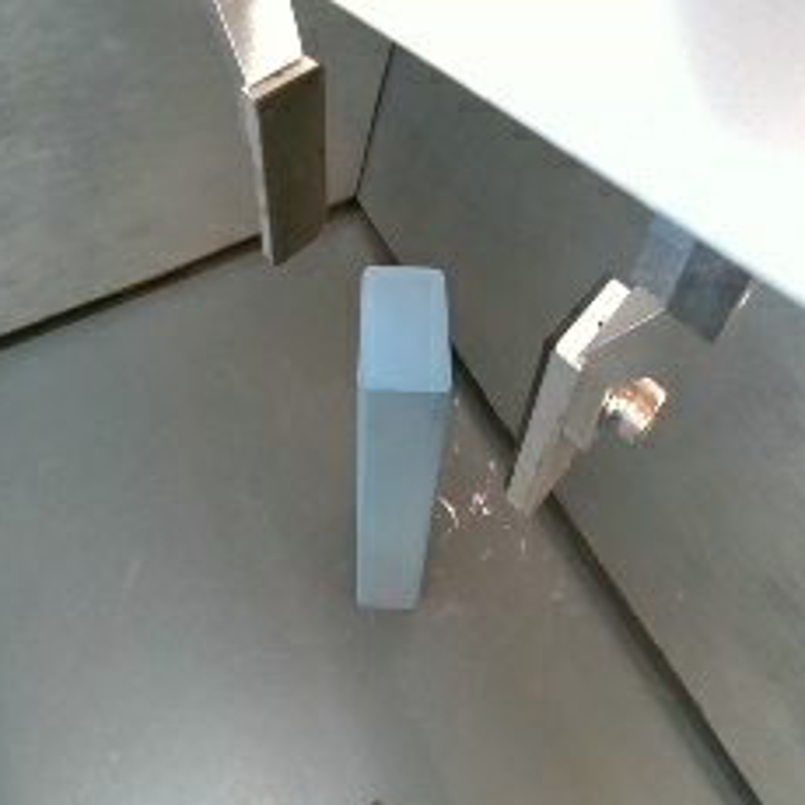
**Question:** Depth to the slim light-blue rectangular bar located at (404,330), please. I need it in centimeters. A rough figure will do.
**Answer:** The distance from the camera to the slim light-blue rectangular bar located at (404,330) is 16 centimeters.

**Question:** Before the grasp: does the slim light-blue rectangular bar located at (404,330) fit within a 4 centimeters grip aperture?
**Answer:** Yes.

